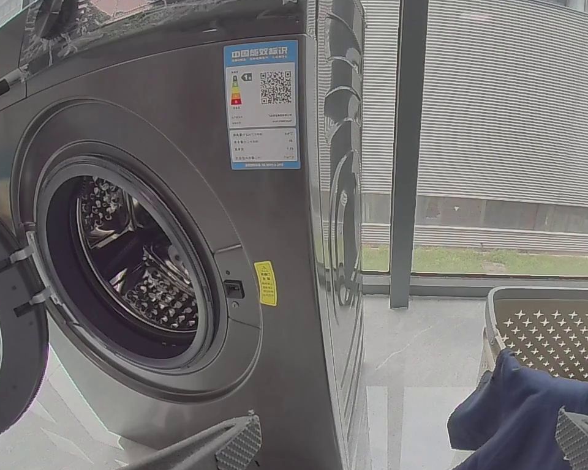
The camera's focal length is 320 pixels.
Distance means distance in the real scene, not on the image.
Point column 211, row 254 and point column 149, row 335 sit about 296mm from each other.
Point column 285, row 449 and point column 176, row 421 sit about 218mm from each other.
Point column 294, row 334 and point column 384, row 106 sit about 808mm from each other.
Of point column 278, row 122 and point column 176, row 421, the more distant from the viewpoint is point column 176, row 421.
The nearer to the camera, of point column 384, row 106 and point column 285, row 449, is point column 285, row 449.
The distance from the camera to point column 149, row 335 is 565mm.
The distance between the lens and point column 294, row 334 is 376mm.
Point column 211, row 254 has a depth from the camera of 378mm.
